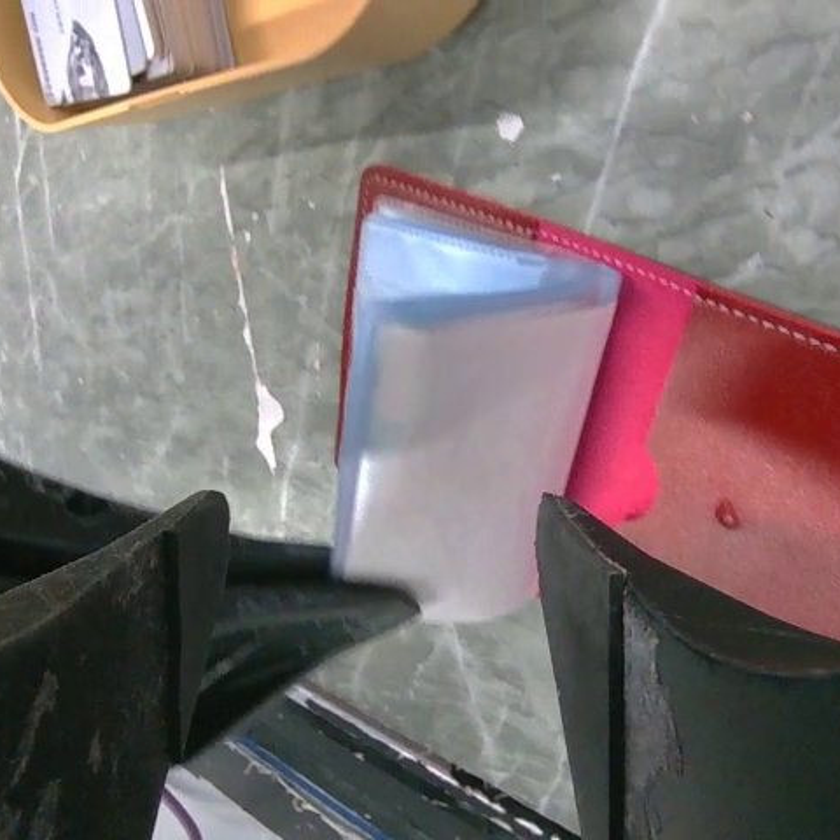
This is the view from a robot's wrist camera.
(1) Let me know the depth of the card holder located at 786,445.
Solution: 16.3 cm
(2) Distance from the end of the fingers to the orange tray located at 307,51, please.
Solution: 9.6 cm
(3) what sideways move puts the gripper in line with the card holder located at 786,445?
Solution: right by 8.7 cm
